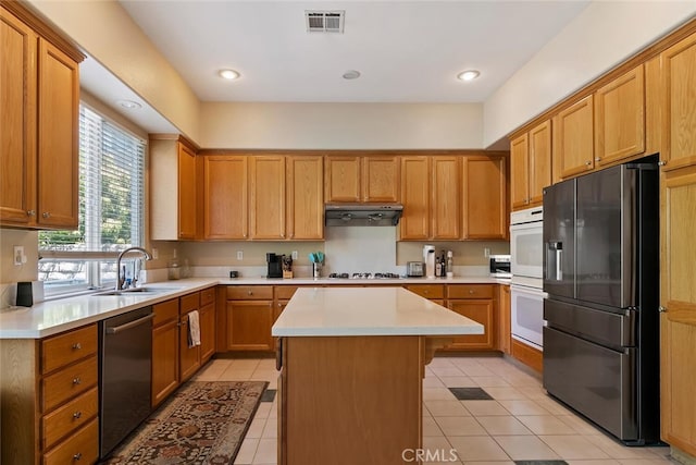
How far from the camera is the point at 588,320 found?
2488 millimetres

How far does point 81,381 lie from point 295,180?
2948 millimetres

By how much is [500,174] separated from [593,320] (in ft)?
7.79

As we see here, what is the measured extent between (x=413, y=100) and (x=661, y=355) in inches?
128

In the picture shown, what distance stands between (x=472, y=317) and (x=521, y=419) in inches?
59.3

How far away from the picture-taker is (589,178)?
2480 mm

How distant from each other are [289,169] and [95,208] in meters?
1.98

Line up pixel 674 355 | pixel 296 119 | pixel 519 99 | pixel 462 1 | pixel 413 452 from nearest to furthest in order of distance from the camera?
pixel 413 452 < pixel 674 355 < pixel 462 1 < pixel 519 99 < pixel 296 119

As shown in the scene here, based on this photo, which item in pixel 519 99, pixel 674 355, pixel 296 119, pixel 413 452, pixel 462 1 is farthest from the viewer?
pixel 296 119

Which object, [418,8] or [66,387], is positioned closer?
[66,387]

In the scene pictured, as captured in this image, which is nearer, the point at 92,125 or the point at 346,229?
the point at 92,125

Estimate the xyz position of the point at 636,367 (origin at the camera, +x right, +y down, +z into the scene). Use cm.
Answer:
(165, 77, 219)

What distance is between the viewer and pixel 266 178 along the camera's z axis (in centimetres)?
438

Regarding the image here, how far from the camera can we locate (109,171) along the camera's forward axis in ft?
10.5

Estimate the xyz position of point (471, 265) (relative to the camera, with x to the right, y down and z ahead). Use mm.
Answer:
(1532, 405, 4746)

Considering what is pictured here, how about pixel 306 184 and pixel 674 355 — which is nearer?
pixel 674 355

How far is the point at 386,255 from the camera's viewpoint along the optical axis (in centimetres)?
470

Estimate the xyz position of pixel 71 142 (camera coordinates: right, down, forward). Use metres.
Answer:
(-1.59, -0.52, 2.19)

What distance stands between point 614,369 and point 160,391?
9.75 ft

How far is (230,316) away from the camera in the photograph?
13.2ft

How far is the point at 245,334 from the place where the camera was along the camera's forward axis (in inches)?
158

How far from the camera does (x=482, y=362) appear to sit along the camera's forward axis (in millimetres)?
4043

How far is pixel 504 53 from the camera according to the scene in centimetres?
325
